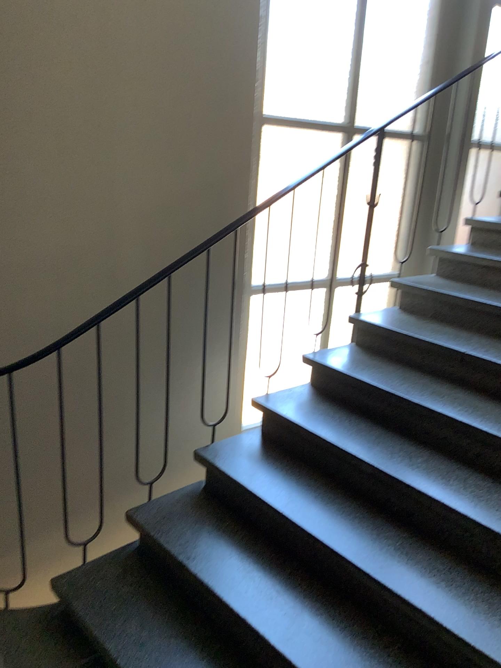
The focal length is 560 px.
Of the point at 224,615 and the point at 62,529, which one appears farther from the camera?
the point at 62,529

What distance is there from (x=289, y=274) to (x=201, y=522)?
145cm

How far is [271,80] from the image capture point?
2.85 m

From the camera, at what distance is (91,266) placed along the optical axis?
225 centimetres

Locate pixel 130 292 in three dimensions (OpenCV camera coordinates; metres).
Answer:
(-0.49, -0.14, 2.29)

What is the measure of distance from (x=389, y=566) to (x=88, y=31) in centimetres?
209

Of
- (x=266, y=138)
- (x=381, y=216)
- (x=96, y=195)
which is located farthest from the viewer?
(x=381, y=216)

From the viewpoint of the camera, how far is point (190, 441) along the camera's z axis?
9.14ft

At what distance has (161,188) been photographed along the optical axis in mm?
2330

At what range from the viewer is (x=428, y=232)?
3.62 metres

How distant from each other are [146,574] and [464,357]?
154 cm

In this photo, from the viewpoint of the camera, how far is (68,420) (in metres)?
2.40

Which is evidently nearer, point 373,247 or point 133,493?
point 133,493

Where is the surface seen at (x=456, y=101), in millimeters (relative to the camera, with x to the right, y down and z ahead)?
(1258, -1366, 3373)

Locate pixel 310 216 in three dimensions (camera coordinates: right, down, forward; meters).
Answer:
(0.32, -0.58, 2.91)

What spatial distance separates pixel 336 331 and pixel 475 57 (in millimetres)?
1821

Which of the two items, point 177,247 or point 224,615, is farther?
point 177,247

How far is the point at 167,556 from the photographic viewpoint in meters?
1.98

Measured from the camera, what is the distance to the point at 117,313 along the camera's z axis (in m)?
2.38

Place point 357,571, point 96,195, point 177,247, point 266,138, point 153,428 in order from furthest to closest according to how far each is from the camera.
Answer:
point 266,138 > point 153,428 > point 177,247 > point 96,195 > point 357,571

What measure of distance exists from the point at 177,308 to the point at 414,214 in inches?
74.2

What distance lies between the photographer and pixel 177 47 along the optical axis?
2.20 meters

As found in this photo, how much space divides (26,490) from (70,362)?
22.5 inches
